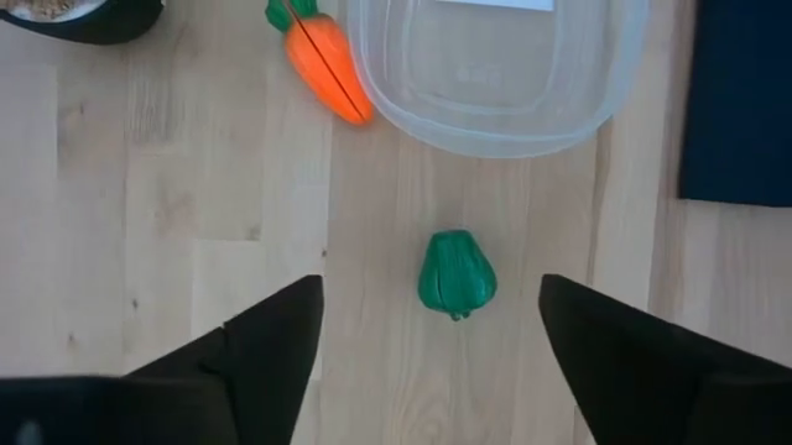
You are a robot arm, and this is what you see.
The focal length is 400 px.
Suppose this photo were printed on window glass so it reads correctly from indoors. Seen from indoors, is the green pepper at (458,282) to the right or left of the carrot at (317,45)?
Right.
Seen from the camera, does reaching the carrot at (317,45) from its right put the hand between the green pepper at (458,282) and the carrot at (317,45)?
Yes.
